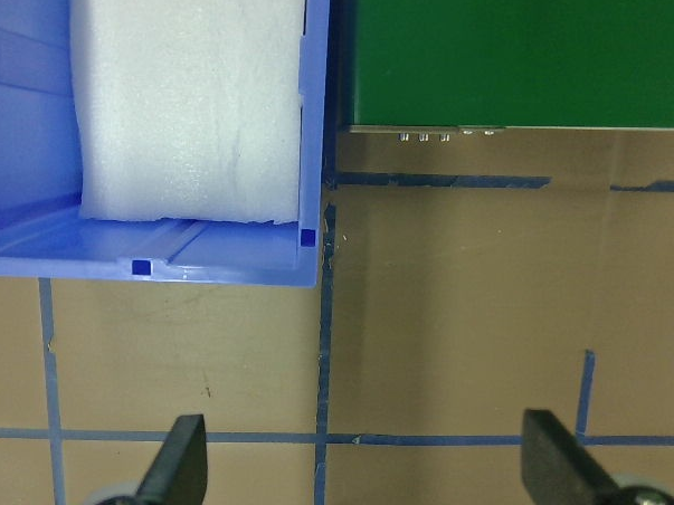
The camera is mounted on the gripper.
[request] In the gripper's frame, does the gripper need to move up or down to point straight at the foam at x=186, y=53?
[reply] Up
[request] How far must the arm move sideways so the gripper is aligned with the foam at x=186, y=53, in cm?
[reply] Left: 11.1 cm
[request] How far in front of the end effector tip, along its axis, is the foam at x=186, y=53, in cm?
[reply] 23.7 cm
